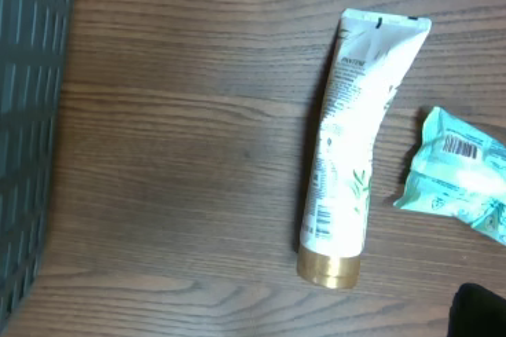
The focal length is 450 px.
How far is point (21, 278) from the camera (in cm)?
31.8
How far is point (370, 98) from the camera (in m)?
0.315
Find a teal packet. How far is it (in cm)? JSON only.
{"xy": [486, 187], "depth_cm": 32.3}
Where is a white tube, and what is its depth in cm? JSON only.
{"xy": [381, 39], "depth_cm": 31.1}
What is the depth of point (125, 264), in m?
0.394
